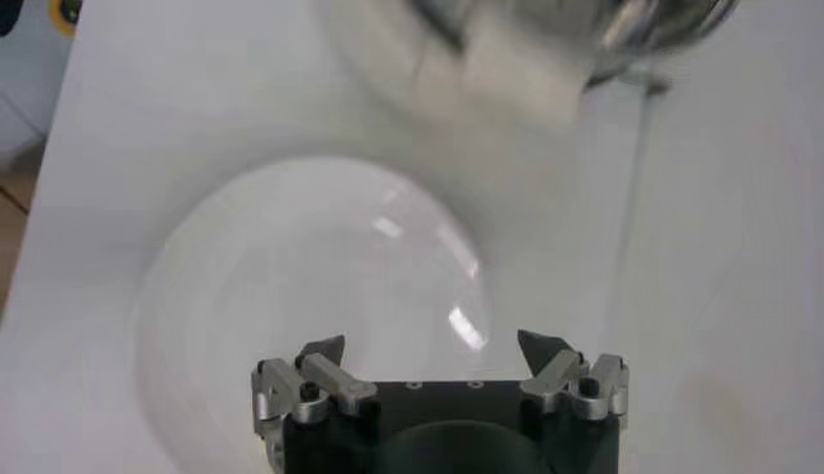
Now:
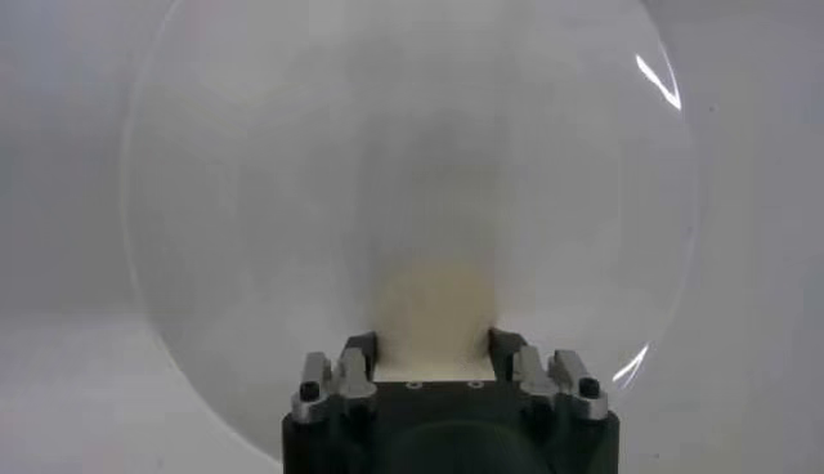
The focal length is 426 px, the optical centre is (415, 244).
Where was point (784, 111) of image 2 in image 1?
[561, 305]
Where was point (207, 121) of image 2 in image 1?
[198, 264]
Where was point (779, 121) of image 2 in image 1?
[557, 311]
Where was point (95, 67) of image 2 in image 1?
[141, 220]
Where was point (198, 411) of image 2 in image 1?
[140, 434]
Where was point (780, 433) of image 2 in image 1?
out of view
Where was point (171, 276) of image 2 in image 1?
[152, 350]
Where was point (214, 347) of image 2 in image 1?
[164, 396]
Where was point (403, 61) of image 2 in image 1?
[323, 245]
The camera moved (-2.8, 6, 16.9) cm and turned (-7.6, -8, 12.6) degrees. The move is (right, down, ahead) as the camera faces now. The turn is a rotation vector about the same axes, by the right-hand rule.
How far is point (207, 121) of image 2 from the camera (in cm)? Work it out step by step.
In image 1: (198, 264)
Lens distortion: small
Without the rotation = (198, 264) rotated by (7.6, 8, -12.6) degrees = (272, 246)
Parallax in y = 246 − 121 = 125 px
Pixels from centre = 246 − 244 = 2 px
Depth = (focal length × move down − pixels from centre × move ahead) / parallax = (426 × 6 − 2 × 16.9) / 125 = (2556 − 33.8) / 125 = 2522.2 / 125 = 20.2 cm
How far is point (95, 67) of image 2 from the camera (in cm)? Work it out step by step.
In image 1: (141, 220)
Lens distortion: small
Without the rotation = (141, 220) rotated by (7.6, 8, -12.6) degrees = (212, 217)
Parallax in y = 217 − 67 = 150 px
Pixels from centre = 217 − 244 = -27 px
Depth = (focal length × move down − pixels from centre × move ahead) / parallax = (426 × 6 − (-27) × 16.9) / 150 = (2556 − (-456.3)) / 150 = 3012.3 / 150 = 20.1 cm
